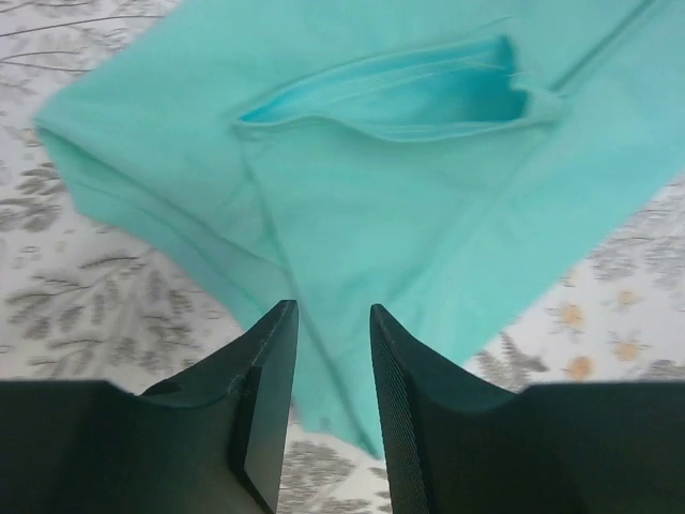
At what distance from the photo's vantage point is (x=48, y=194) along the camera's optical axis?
0.658 feet

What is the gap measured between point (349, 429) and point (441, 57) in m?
0.224

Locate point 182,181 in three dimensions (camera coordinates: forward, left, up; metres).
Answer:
(0.211, 0.076, 0.040)

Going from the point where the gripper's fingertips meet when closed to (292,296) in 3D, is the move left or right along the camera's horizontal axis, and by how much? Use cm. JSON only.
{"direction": "left", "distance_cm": 2.2}

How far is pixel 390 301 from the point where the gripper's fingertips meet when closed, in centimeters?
10.5

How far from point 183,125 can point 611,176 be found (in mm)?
253

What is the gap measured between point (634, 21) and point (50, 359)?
37.4 cm

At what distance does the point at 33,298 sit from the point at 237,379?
0.612 ft

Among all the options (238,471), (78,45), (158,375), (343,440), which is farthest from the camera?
(343,440)

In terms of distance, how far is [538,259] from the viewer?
0.861 feet

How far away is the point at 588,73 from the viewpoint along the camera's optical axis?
240 millimetres

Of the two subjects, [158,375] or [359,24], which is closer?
[359,24]

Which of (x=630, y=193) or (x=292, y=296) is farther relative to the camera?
(x=630, y=193)

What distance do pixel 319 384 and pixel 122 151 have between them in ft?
0.545

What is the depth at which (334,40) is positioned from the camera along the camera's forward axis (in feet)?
0.689

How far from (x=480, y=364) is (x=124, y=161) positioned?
0.239 m

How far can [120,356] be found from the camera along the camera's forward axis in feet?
0.739

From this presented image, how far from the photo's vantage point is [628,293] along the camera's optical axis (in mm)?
283

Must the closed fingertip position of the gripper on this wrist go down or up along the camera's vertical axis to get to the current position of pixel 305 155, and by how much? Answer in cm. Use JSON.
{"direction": "up", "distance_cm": 7.3}

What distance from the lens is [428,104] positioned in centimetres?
22.6

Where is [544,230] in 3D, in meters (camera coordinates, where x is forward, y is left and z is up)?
(0.258, -0.130, 0.019)

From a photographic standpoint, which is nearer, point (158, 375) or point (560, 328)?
point (158, 375)

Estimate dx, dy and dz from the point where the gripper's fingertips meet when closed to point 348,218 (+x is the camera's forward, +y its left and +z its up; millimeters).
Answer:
(83, -9, 41)

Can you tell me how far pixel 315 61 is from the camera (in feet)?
0.691

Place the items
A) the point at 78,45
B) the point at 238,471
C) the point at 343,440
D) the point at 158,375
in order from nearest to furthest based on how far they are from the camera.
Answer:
the point at 238,471 → the point at 78,45 → the point at 158,375 → the point at 343,440

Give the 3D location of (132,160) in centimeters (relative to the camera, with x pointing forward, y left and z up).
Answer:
(20.4, 9.9, 4.9)

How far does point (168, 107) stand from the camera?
0.202 meters
